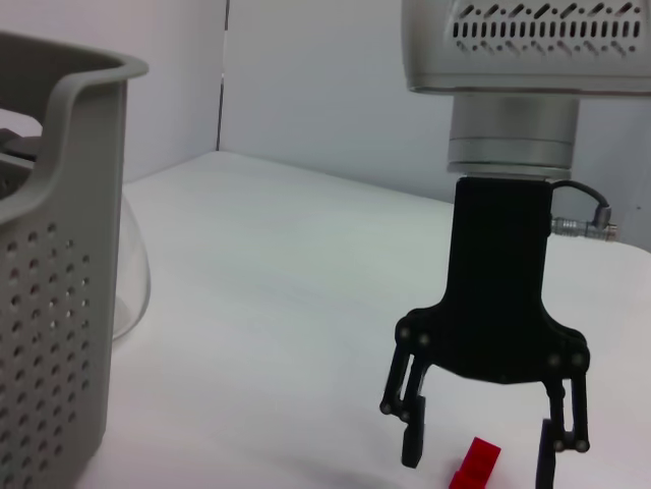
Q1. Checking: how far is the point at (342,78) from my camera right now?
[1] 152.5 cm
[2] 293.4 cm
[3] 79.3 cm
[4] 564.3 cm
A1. 3

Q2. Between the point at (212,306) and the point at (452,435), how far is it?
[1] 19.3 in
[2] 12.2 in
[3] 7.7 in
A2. 3

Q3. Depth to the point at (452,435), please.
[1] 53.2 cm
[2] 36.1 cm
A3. 2

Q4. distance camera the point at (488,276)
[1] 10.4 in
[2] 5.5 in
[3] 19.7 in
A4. 1

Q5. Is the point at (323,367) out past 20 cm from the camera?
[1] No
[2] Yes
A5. 2

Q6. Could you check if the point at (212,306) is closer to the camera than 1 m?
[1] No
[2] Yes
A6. 2

